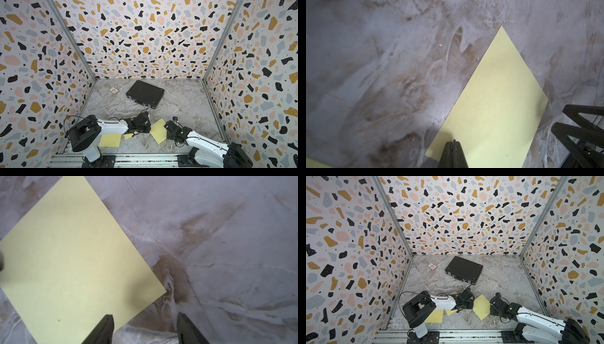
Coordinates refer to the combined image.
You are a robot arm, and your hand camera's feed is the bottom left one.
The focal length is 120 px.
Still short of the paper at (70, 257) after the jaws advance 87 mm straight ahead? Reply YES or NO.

NO

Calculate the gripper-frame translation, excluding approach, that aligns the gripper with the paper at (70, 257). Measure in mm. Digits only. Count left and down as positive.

[78, -30]

